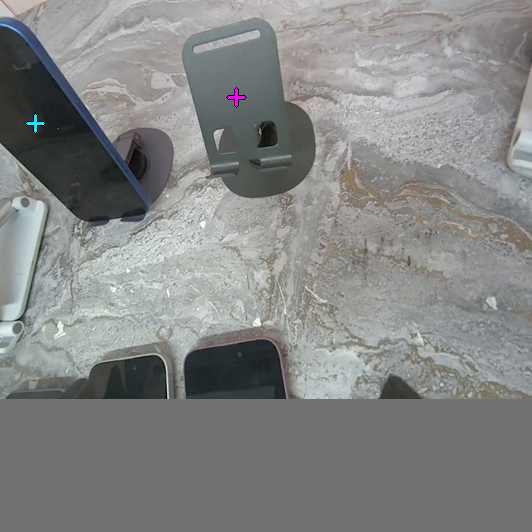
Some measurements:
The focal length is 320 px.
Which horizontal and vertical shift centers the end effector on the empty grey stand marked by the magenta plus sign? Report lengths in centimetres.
0.3 right / 5.9 up
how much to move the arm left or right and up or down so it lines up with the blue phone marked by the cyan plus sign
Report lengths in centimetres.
12.4 left / 4.5 up
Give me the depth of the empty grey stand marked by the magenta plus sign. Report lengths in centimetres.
19.7
